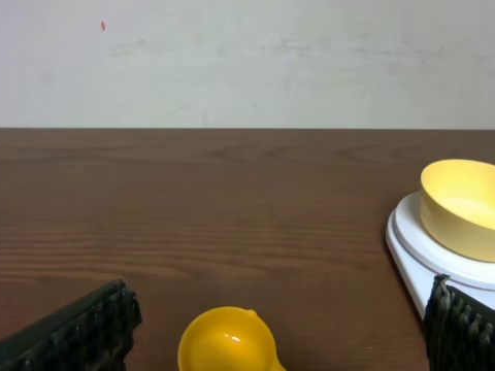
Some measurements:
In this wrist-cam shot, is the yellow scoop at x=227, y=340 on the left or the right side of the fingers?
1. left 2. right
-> 1
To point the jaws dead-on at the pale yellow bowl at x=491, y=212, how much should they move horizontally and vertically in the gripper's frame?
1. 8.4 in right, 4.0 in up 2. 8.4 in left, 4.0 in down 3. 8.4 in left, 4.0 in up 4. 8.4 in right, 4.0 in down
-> 4
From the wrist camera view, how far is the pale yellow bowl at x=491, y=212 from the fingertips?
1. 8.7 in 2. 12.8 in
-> 2
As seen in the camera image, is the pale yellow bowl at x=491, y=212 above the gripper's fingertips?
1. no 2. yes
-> 2
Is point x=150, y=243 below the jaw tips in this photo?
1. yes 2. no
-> 2
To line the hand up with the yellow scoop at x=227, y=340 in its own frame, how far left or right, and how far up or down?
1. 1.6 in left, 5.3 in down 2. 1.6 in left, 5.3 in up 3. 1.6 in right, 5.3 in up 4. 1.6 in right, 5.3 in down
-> 1
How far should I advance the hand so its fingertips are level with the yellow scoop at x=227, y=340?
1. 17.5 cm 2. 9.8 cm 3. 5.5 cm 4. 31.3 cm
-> 2
